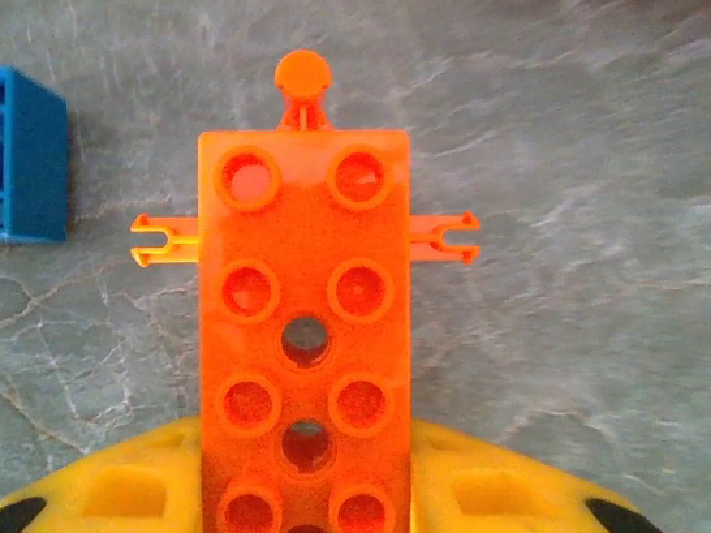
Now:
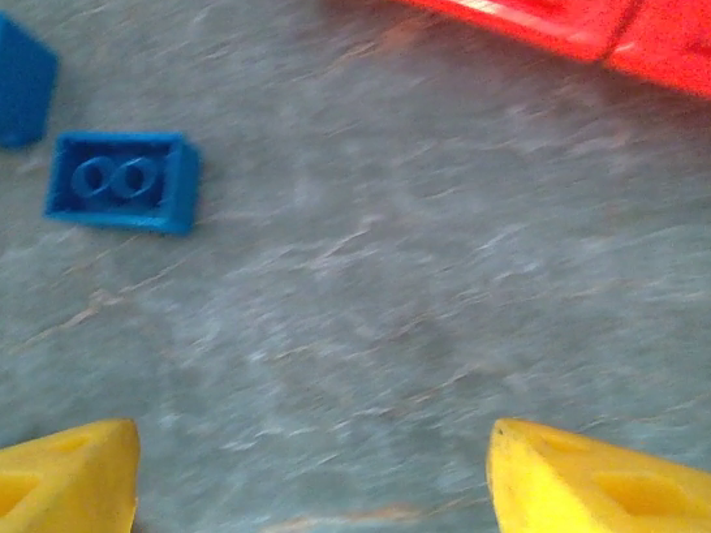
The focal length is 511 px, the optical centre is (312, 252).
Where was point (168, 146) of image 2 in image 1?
[3, 89]
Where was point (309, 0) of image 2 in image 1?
out of view
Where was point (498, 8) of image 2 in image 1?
out of view
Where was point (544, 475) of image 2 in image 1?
on the gripper
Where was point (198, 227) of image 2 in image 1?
[79, 226]
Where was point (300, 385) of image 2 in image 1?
hidden
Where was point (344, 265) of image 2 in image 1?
hidden
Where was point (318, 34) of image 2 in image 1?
out of view
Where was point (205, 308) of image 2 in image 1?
[108, 356]
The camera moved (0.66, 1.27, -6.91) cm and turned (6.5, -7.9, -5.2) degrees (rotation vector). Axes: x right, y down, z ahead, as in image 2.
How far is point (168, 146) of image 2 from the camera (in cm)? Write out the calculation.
In image 1: (3, 89)
Lens distortion: small
Without the rotation = (3, 89) rotated by (-6.5, 7.9, 5.2) degrees = (111, 138)
Disparity in x = 111 - 168 = -57 px
Pixels from centre = 111 - 312 = -201 px
Depth = (focal length · move right - pixels from centre · move ahead) / disparity = (511 · 0.66 - (-201) · (-6.91)) / (-57) = (337.26 - 1388.91) / (-57) = -1051.65 / (-57) = 18.5 cm
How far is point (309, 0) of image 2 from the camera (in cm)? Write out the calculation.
In image 1: out of view, so can't triangulate
Depth by eye ≈ 19.8 cm
